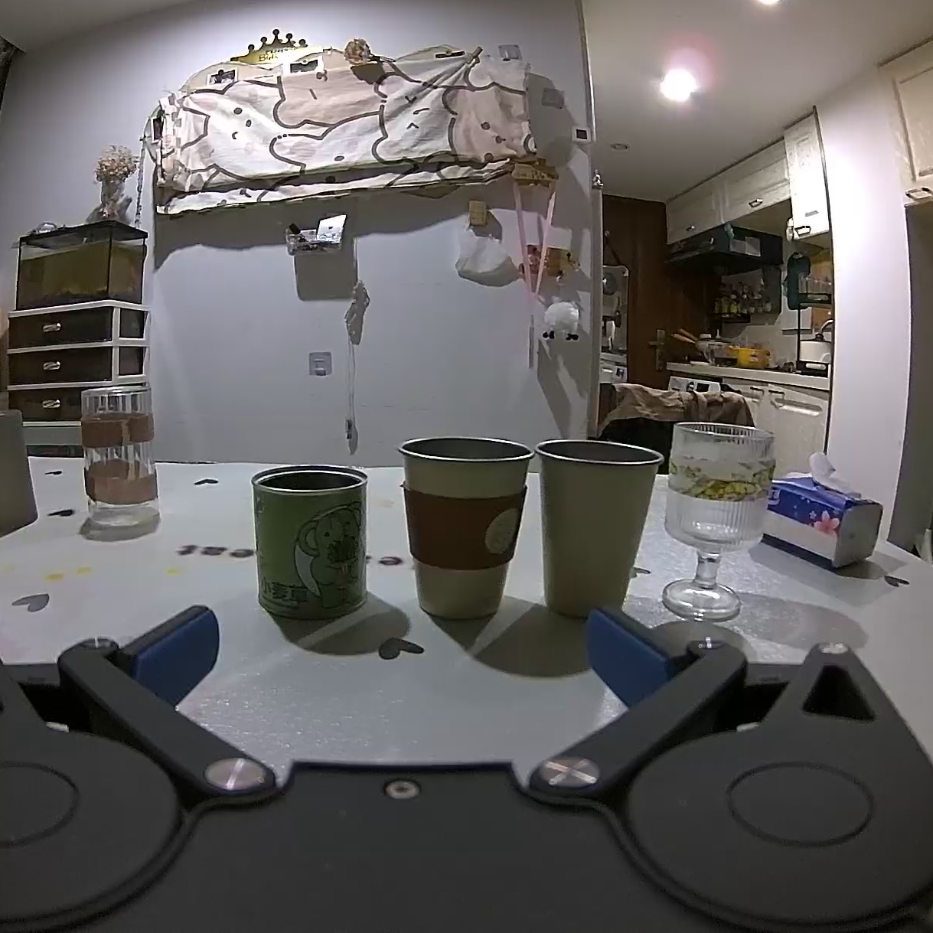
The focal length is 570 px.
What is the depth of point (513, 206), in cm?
123.8
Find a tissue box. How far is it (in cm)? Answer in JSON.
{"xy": [830, 526], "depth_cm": 38.2}
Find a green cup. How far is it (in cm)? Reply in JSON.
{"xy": [308, 510], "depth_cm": 32.4}
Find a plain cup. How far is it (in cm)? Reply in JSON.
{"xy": [596, 488], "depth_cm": 31.7}
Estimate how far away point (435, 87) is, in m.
1.175
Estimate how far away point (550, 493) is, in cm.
33.5
